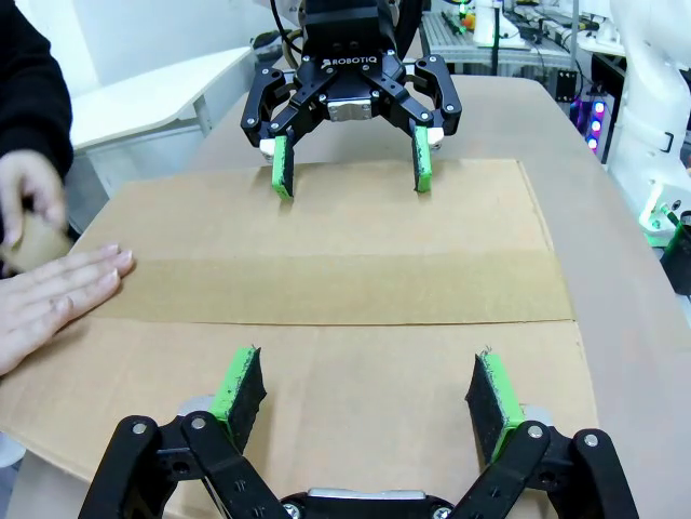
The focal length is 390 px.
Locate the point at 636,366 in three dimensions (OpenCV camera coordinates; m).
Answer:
(0.227, 0.079, 0.239)

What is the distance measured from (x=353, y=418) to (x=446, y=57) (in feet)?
4.978

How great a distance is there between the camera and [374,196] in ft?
0.821

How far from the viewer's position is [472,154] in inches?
18.48

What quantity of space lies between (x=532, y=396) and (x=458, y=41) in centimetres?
164.2

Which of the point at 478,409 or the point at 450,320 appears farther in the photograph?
the point at 450,320

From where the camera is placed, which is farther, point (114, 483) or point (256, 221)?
point (256, 221)

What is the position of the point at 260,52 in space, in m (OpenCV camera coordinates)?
(-0.578, -1.445, 2.362)

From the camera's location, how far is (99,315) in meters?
0.207

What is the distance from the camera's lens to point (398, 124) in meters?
0.262

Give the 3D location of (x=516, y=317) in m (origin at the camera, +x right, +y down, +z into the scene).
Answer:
(0.079, 0.024, 0.169)

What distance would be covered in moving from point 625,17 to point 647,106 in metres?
0.135

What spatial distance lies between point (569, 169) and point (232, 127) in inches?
20.95

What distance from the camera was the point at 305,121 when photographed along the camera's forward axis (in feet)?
0.854

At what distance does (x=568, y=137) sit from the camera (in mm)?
483

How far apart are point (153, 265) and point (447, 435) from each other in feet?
0.637

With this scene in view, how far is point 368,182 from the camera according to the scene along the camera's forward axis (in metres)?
0.263

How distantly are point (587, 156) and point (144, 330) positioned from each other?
538 mm

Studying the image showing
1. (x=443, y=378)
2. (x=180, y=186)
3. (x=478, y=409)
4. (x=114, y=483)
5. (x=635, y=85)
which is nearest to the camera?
(x=114, y=483)

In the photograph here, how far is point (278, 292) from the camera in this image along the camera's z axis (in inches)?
7.80

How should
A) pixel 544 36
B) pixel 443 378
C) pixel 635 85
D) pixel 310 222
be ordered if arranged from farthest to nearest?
1. pixel 544 36
2. pixel 635 85
3. pixel 310 222
4. pixel 443 378

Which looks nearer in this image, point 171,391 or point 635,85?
point 171,391

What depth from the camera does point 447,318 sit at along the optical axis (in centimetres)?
17.9
